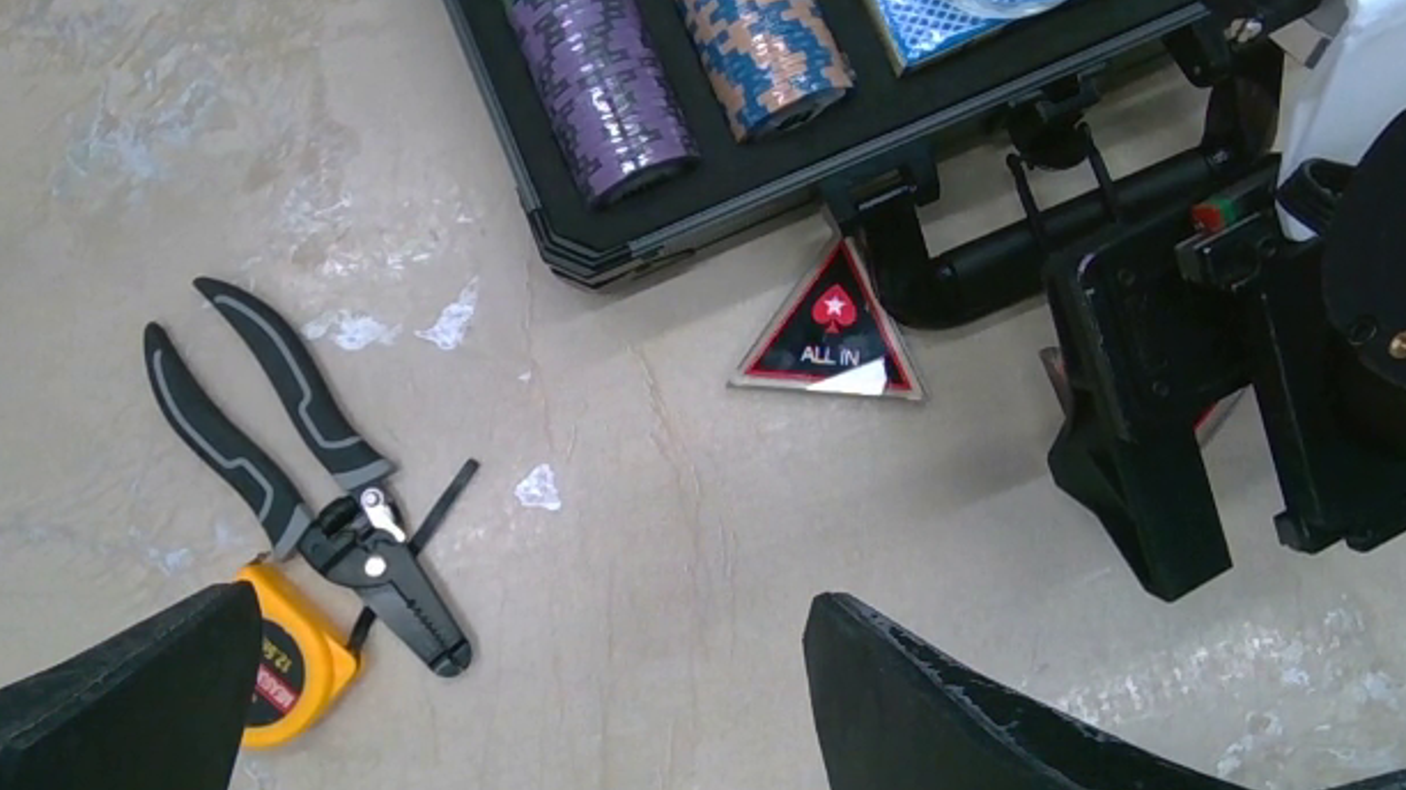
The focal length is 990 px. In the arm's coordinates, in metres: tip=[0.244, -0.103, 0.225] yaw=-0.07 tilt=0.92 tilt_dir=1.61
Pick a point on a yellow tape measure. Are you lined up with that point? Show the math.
Yellow tape measure: pixel (306, 669)
Spot straight below the gripper: (634, 551)
Error right in the picture ≈ -0.115 m
Error up in the picture ≈ -0.042 m
Picture right, in the arm's axes = (cos(yaw), sin(yaw)) = (cos(-0.07), sin(-0.07)) = (0.998, -0.070)
Picture up, in the arm's axes = (-sin(yaw), cos(yaw)) = (0.070, 0.998)
Move = error right × picture right + error up × picture up = -0.115 × (0.998, -0.070) + (-0.042) × (0.070, 0.998) = (-0.118, -0.034) m
Target = tip + move = (0.244, -0.103) + (-0.118, -0.034) = (0.126, -0.137) m
Distance to move = √((-0.118)² + (-0.034)²) = 0.123 m
Lined up (within 0.02 m)? 0.123 ≥ 0.02, so no
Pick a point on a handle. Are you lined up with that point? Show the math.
Handle: pixel (348, 455)
Spot straight below the gripper: (634, 551)
Error right in the picture ≈ -0.105 m
Error up in the picture ≈ 0.035 m
Picture right, in the arm's axes = (cos(yaw), sin(yaw)) = (cos(-0.07), sin(-0.07)) = (0.998, -0.070)
Picture up, in the arm's axes = (-sin(yaw), cos(yaw)) = (0.070, 0.998)
Move = error right × picture right + error up × picture up = -0.105 × (0.998, -0.070) + 0.035 × (0.070, 0.998) = (-0.102, 0.042) m
Target = tip + move = (0.244, -0.103) + (-0.102, 0.042) = (0.142, -0.061) m
Distance to move = √((-0.102)² + 0.042²) = 0.110 m
Lined up (within 0.02 m)? 0.110 ≥ 0.02, so no
